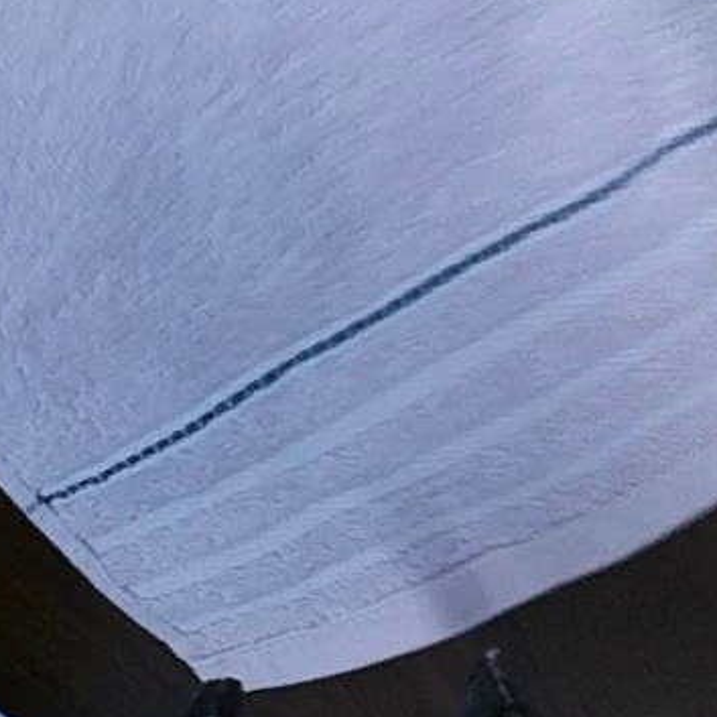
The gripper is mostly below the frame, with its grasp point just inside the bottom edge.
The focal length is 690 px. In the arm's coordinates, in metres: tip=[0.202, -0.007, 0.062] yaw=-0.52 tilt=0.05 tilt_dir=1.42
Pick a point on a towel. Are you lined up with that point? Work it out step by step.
Towel: pixel (364, 236)
Where the gripper would land: (358, 514)
Error right in the image ≈ 0.001 m
Error up in the image ≈ 0.058 m
Image right, in the arm's axes = (cos(yaw), sin(yaw)) = (cos(-0.52), sin(-0.52)) = (0.868, -0.497)
Image up, in the arm's axes = (-sin(yaw), cos(yaw)) = (0.497, 0.868)
Move = error right × image right + error up × image up = 0.001 × (0.868, -0.497) + 0.058 × (0.497, 0.868) = (0.030, 0.050) m
New position = tip + move = (0.202, -0.007) + (0.030, 0.050) = (0.232, 0.043) m
Length of the move = √(0.030² + 0.050²) = 0.058 m
Lined up (within 0.02 m)? 0.058 ≥ 0.02, so no
